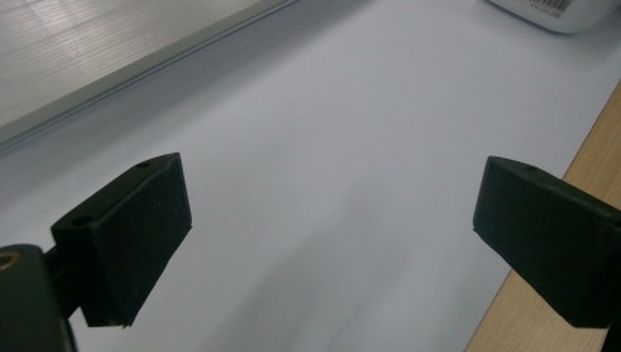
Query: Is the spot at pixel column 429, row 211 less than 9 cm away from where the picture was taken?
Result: No.
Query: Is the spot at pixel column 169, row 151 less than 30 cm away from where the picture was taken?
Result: Yes.
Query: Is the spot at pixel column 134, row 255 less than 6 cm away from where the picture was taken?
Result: No.
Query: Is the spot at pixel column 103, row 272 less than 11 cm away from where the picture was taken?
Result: Yes.
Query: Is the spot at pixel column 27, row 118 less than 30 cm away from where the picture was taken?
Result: Yes.
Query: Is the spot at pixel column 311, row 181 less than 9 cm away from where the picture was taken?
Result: No.
